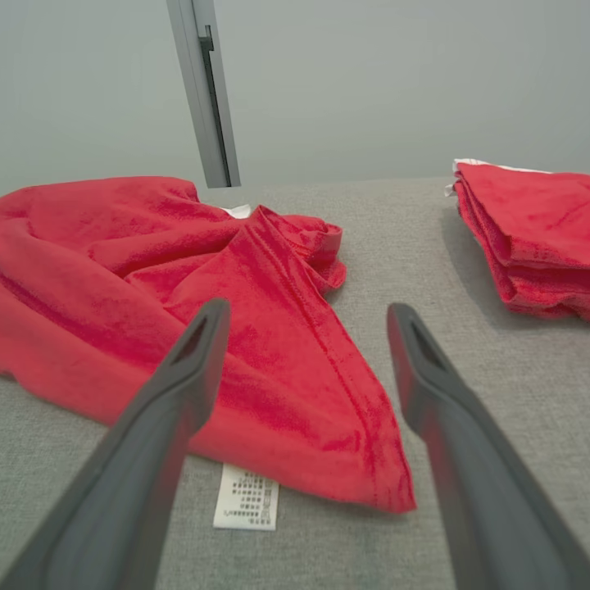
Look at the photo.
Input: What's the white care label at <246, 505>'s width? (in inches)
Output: 1.0 in
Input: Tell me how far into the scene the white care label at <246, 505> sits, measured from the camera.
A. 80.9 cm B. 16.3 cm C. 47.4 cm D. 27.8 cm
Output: B
